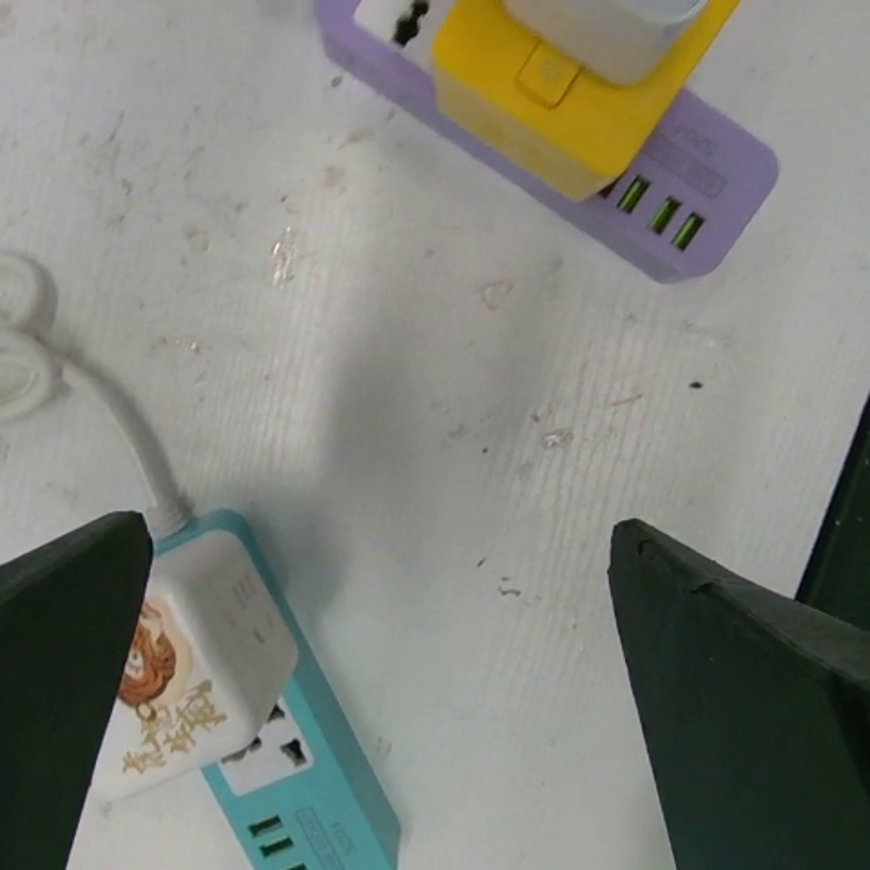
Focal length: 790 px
The correct sideways move for the gripper to line up with the yellow adapter at x=564, y=122 is to the right.
In the image, the sideways direction away from the blue power strip at x=298, y=789 for the gripper is right.
the on-screen vertical direction for getting the yellow adapter at x=564, y=122 to the blue power strip at x=298, y=789 is down
